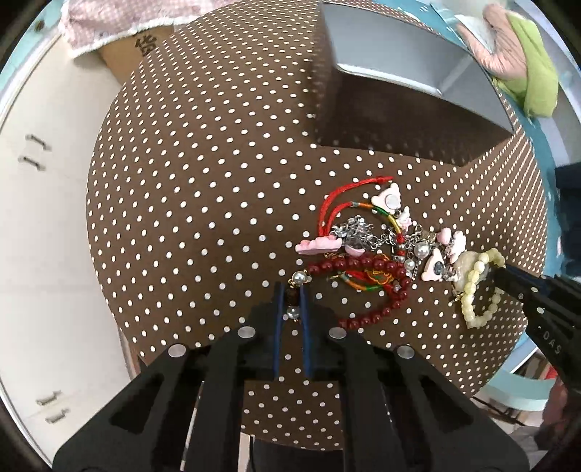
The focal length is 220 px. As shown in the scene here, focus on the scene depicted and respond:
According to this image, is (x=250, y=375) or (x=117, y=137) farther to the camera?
(x=117, y=137)

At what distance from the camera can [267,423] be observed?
0.11 m

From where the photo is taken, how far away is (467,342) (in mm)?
120

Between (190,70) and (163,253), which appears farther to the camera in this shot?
(190,70)

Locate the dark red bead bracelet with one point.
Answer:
(367, 269)

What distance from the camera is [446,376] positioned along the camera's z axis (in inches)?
4.53

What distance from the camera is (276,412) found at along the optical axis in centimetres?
11.0

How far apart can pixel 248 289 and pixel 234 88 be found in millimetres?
145

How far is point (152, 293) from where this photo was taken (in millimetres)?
117

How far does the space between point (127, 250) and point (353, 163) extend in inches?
6.28

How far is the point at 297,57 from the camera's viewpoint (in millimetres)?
146

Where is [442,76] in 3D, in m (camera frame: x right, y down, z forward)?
(0.132, -0.138, 0.122)

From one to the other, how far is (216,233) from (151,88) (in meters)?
0.15

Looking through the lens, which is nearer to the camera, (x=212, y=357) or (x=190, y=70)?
(x=212, y=357)

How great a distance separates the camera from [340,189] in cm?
13.1

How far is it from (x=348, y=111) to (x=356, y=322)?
4.47 inches

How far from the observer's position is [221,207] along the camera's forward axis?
12.6cm

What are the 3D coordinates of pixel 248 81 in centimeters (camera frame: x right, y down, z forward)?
(-3.3, -11.8, 14.1)
